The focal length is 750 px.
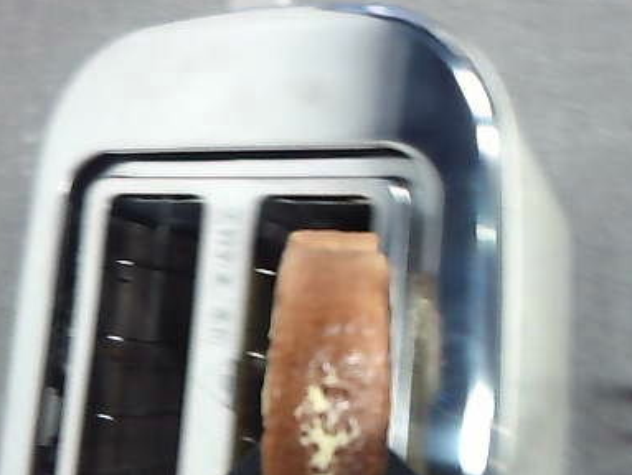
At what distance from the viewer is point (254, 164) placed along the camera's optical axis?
8.64 inches

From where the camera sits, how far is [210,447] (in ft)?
0.694

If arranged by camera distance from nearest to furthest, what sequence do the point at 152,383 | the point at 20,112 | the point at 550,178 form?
1. the point at 152,383
2. the point at 550,178
3. the point at 20,112

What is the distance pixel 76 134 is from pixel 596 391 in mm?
244

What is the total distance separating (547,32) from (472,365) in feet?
0.797

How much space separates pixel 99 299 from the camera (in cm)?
23.8

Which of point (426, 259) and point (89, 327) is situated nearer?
point (426, 259)

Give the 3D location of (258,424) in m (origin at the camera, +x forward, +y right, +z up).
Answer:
(0.209, -0.016, -0.053)

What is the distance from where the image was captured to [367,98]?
206 mm

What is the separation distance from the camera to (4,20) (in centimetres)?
52.8

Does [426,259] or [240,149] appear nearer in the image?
[426,259]

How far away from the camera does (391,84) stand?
8.02 inches

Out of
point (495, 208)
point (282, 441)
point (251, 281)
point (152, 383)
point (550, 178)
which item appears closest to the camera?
point (282, 441)

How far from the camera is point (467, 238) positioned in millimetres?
187

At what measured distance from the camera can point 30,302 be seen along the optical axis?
0.245 m

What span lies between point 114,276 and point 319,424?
0.167m

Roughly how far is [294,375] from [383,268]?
0.022 m

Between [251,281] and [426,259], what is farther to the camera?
[251,281]

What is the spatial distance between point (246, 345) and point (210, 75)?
3.24 inches

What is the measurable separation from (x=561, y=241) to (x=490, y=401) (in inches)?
7.55

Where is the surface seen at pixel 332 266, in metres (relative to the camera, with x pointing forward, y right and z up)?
(0.099, 0.002, -0.004)

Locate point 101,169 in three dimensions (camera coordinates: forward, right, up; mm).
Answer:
(244, -69, 22)

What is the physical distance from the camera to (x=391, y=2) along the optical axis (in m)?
0.409
